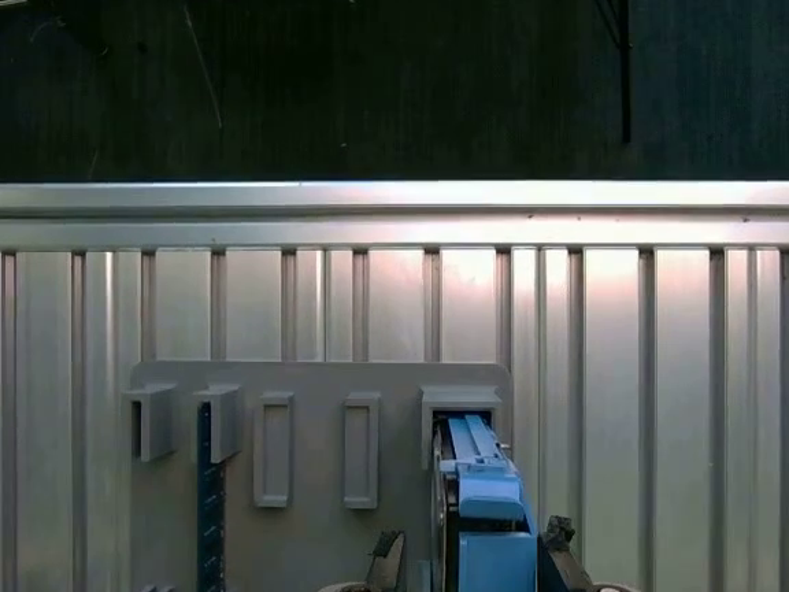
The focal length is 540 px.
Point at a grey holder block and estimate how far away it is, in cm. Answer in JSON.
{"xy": [360, 406], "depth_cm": 28.4}
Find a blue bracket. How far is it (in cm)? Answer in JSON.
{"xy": [497, 558], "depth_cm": 14.2}
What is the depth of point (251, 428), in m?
0.29
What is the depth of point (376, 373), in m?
0.29
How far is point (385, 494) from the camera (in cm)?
29.0
